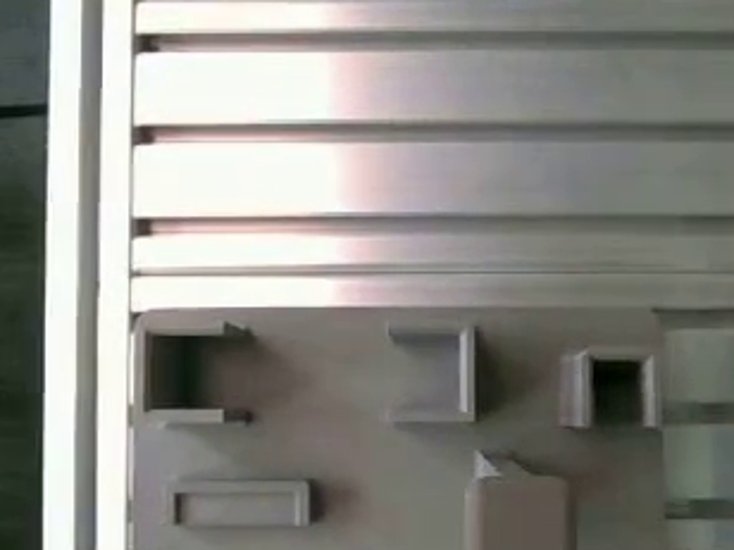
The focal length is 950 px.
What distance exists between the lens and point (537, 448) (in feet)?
1.242

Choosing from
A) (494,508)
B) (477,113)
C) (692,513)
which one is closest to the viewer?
(494,508)

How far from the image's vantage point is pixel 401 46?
0.413 metres

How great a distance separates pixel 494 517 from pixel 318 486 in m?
0.153

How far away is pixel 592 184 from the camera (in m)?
0.398

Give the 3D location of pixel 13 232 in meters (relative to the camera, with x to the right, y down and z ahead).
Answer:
(-0.466, -0.054, 1.298)

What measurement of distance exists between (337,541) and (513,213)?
155mm

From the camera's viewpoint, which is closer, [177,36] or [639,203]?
[639,203]

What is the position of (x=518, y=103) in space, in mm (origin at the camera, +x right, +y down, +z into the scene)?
(64, -72, 405)

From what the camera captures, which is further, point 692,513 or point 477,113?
point 477,113

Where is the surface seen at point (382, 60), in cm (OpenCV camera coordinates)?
(0.7, -9.1, 41.3)

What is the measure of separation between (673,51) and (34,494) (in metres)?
1.079

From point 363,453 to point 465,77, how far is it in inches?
6.48

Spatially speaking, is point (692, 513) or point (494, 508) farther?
point (692, 513)

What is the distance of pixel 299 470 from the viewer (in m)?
0.385

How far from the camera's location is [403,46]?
0.413 m

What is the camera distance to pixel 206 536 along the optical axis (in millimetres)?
383

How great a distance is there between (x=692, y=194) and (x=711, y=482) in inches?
4.77

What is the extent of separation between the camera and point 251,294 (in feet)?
1.329

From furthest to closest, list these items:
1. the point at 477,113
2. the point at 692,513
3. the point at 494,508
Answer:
the point at 477,113
the point at 692,513
the point at 494,508

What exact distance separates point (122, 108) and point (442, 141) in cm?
13.7

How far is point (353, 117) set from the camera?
16.16 inches

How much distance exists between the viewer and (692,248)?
0.390 metres
